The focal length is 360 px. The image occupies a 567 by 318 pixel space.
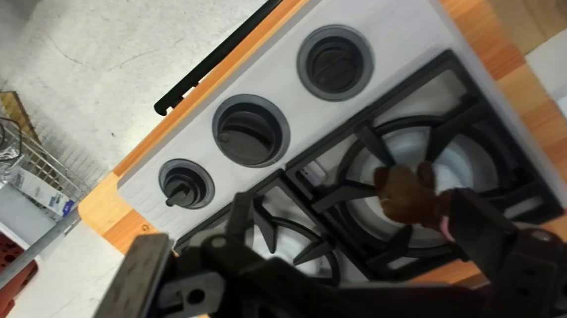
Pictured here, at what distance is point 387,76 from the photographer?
0.765ft

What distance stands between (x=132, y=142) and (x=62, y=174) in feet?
0.66

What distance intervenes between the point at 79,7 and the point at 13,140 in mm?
439

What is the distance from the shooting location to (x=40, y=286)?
151.1 cm

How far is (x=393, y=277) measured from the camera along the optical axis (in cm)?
29.6

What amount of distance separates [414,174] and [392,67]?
0.07 m

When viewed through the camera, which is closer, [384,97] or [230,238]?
[230,238]

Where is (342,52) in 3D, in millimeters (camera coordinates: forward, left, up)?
(230, -38, 68)

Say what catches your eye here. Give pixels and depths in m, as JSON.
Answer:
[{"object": "loose bear", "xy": [407, 197], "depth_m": 0.208}]

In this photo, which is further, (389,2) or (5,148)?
(5,148)

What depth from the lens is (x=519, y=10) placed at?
11.25 inches

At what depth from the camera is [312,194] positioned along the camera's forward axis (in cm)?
27.7

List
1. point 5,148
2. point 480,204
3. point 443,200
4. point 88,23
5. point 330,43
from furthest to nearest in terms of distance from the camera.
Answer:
point 5,148
point 88,23
point 330,43
point 443,200
point 480,204

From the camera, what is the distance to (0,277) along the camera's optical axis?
777mm

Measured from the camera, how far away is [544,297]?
8.0 centimetres

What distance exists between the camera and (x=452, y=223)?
15.7cm

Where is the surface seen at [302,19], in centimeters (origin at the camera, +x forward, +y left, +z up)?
(22.8, -1.2, 8.8)

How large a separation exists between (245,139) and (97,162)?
101.9 centimetres
